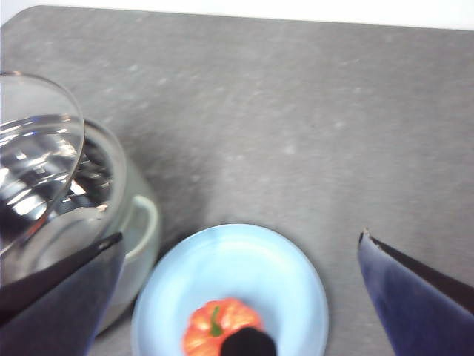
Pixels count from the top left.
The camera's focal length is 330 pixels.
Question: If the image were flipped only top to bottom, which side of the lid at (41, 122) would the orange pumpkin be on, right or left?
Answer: right

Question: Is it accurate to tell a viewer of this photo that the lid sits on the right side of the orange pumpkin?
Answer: no

